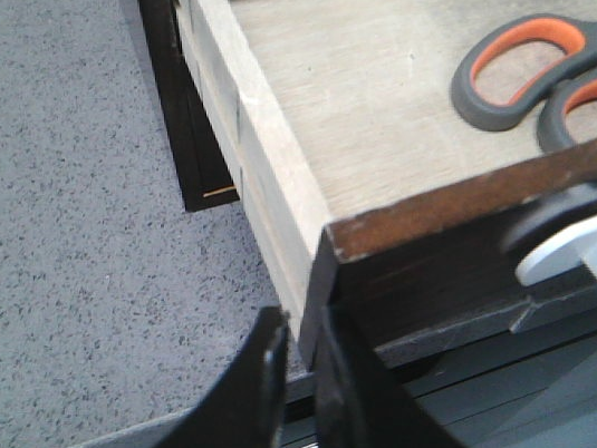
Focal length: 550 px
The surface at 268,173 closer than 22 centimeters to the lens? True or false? true
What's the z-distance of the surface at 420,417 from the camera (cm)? 7.6 centimeters
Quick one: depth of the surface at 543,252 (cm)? 13.9 centimeters
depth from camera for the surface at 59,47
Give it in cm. 41.1 centimeters
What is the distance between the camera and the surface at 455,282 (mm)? 140 millimeters
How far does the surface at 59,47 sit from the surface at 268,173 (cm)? 34.3 centimeters
